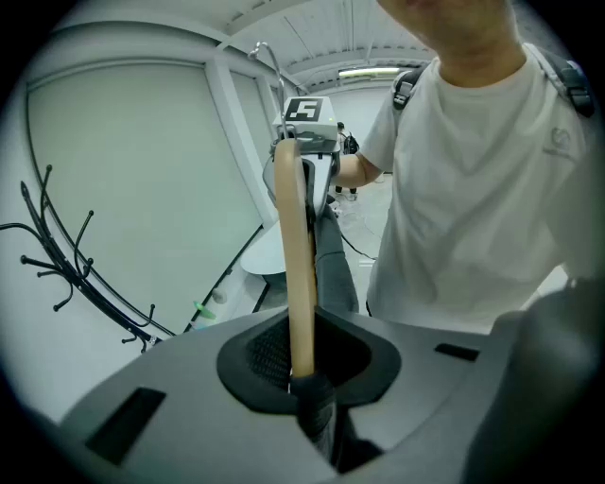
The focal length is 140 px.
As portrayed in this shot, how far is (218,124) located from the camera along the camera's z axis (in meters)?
1.030

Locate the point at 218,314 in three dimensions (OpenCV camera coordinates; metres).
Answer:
(-0.714, 0.617, 1.026)

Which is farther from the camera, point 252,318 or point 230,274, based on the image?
point 230,274

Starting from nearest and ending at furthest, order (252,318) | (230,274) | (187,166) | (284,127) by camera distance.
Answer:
1. (252,318)
2. (284,127)
3. (187,166)
4. (230,274)

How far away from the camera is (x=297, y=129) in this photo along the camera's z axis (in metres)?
0.174

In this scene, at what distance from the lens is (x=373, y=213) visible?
7.465ft

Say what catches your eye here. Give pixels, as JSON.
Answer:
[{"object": "hanger", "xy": [297, 265]}]

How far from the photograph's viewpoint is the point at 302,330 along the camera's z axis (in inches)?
3.49

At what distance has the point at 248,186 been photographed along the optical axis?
4.965 ft

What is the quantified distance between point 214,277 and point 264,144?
1783mm

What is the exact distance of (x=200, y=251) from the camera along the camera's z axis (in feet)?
3.478

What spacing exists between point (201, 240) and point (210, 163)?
0.698m

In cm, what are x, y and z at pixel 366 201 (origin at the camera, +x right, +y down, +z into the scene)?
(121.5, -76.9, 257.8)

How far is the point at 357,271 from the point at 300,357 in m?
1.642

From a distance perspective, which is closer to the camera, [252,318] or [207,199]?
[252,318]

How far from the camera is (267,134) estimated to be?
173.7 cm

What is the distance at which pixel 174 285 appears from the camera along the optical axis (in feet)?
2.741

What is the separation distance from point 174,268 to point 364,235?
7.116 ft
